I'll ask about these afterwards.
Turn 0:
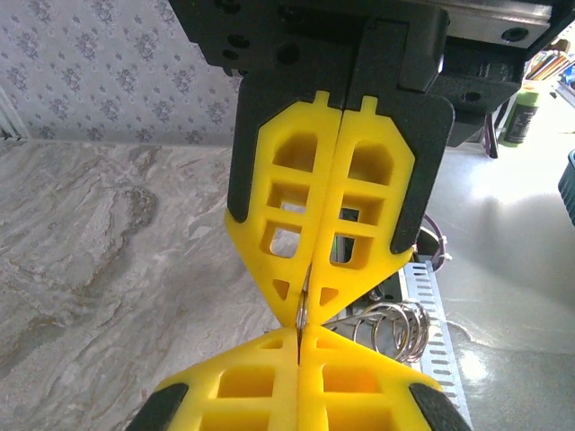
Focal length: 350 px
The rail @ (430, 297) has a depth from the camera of 44 centimetres.
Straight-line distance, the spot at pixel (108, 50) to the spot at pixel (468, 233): 72 centimetres.
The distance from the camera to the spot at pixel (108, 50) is 67 centimetres.
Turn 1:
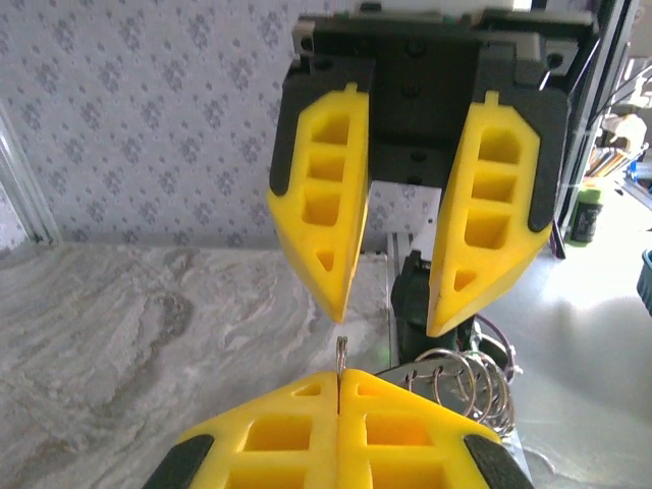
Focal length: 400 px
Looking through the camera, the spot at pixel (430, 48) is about 12 centimetres away.
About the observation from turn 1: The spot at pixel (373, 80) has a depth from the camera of 12 centimetres.
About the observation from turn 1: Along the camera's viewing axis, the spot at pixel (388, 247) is 74 centimetres out.
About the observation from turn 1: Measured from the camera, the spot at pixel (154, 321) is 58 centimetres away.
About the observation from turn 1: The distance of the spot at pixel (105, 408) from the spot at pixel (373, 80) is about 49 centimetres.
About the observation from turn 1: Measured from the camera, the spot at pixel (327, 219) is 12 centimetres away.
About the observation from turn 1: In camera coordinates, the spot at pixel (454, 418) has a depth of 7 centimetres.
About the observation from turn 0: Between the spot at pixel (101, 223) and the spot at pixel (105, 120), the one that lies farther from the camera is the spot at pixel (105, 120).
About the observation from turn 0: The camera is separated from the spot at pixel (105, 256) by 50 centimetres.
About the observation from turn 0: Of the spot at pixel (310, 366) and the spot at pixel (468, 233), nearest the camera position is the spot at pixel (310, 366).
